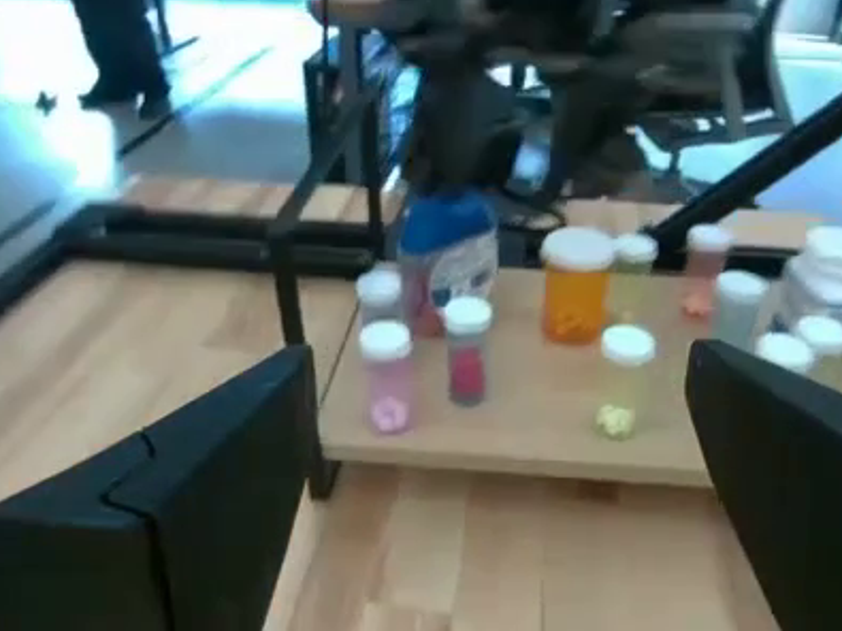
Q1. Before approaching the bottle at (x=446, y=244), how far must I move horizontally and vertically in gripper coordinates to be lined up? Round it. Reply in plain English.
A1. Move 0.01 m left and 0.08 m down.

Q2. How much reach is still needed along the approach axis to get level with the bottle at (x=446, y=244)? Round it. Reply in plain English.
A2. Approximately 0.31 m.

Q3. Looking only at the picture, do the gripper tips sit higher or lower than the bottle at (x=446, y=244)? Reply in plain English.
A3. In the picture, the gripper tips appear lower than the bottle at (x=446, y=244).

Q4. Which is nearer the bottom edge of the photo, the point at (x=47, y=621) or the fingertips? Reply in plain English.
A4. The point at (x=47, y=621) is closer to the bottom edge than the fingertips.

